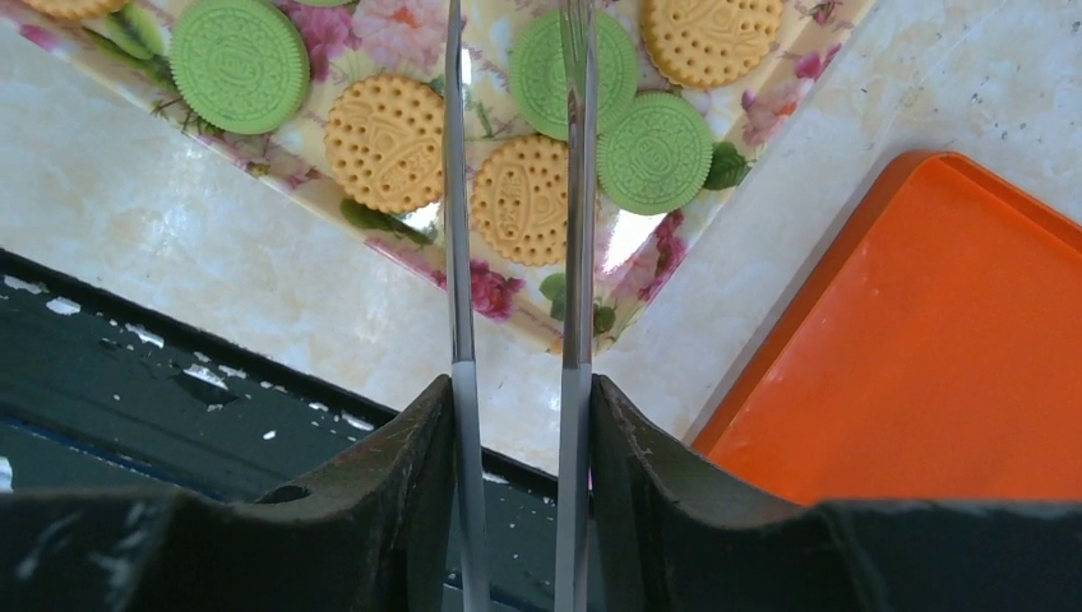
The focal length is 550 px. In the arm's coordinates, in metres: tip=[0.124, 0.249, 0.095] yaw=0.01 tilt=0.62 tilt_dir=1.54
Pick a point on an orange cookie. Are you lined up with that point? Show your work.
Orange cookie: pixel (384, 121)
Going straight down, the gripper lands at: (523, 314)
Gap right in the picture ≈ -0.049 m
Gap up in the picture ≈ 0.071 m
Picture right, in the arm's axes = (cos(yaw), sin(yaw)) = (cos(0.01), sin(0.01)) = (1.000, 0.010)
Picture up, in the arm's axes = (-sin(yaw), cos(yaw)) = (-0.010, 1.000)
Move = gap right × picture right + gap up × picture up = -0.049 × (1.000, 0.010) + 0.071 × (-0.010, 1.000) = (-0.050, 0.071) m
Goal = tip + move = (0.124, 0.249) + (-0.050, 0.071) = (0.074, 0.320) m
Length of the move = √((-0.050)² + 0.071²) = 0.087 m
Lined up (within 0.02 m)? 0.087 ≥ 0.02, so no
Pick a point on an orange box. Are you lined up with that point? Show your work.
Orange box: pixel (904, 395)
Going straight down, the gripper lands at: (523, 314)
Gap right in the picture ≈ 0.174 m
Gap up in the picture ≈ -0.043 m
Picture right, in the arm's axes = (cos(yaw), sin(yaw)) = (cos(0.01), sin(0.01)) = (1.000, 0.010)
Picture up, in the arm's axes = (-sin(yaw), cos(yaw)) = (-0.010, 1.000)
Move = gap right × picture right + gap up × picture up = 0.174 × (1.000, 0.010) + (-0.043) × (-0.010, 1.000) = (0.174, -0.041) m
Goal = tip + move = (0.124, 0.249) + (0.174, -0.041) = (0.298, 0.208) m
Length of the move = √(0.174² + (-0.041)²) = 0.179 m
Lined up (within 0.02 m)? 0.179 ≥ 0.02, so no
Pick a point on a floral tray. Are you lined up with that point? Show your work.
Floral tray: pixel (370, 37)
Going straight down, the gripper lands at: (523, 314)
Gap right in the picture ≈ -0.054 m
Gap up in the picture ≈ 0.101 m
Picture right, in the arm's axes = (cos(yaw), sin(yaw)) = (cos(0.01), sin(0.01)) = (1.000, 0.010)
Picture up, in the arm's axes = (-sin(yaw), cos(yaw)) = (-0.010, 1.000)
Move = gap right × picture right + gap up × picture up = -0.054 × (1.000, 0.010) + 0.101 × (-0.010, 1.000) = (-0.055, 0.100) m
Goal = tip + move = (0.124, 0.249) + (-0.055, 0.100) = (0.069, 0.349) m
Length of the move = √((-0.055)² + 0.100²) = 0.114 m
Lined up (within 0.02 m)? 0.114 ≥ 0.02, so no
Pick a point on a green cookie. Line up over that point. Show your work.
Green cookie: pixel (237, 56)
Going straight down, the gripper lands at: (523, 314)
Gap right in the picture ≈ -0.098 m
Gap up in the picture ≈ 0.092 m
Picture right, in the arm's axes = (cos(yaw), sin(yaw)) = (cos(0.01), sin(0.01)) = (1.000, 0.010)
Picture up, in the arm's axes = (-sin(yaw), cos(yaw)) = (-0.010, 1.000)
Move = gap right × picture right + gap up × picture up = -0.098 × (1.000, 0.010) + 0.092 × (-0.010, 1.000) = (-0.099, 0.091) m
Goal = tip + move = (0.124, 0.249) + (-0.099, 0.091) = (0.025, 0.340) m
Length of the move = √((-0.099)² + 0.091²) = 0.134 m
Lined up to begin with (within 0.02 m)? 0.134 ≥ 0.02, so no
